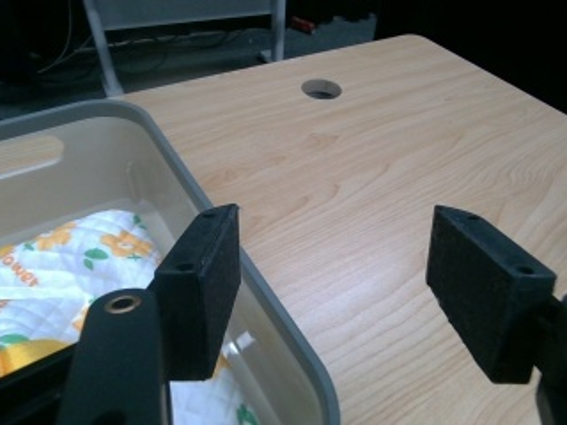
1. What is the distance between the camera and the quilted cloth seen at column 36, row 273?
Approximately 22.6cm.
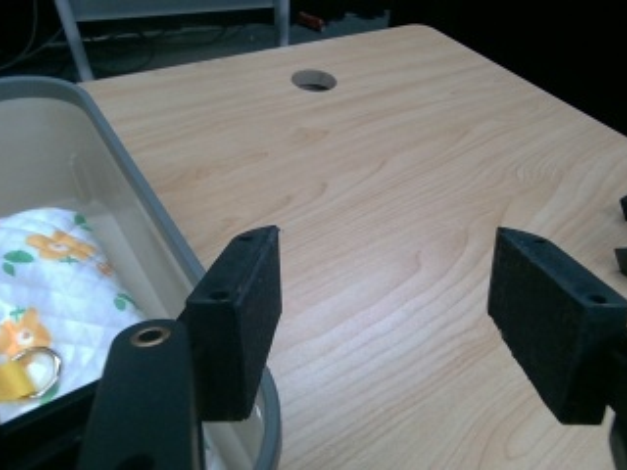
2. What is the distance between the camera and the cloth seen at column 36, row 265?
Approximately 21.7cm.
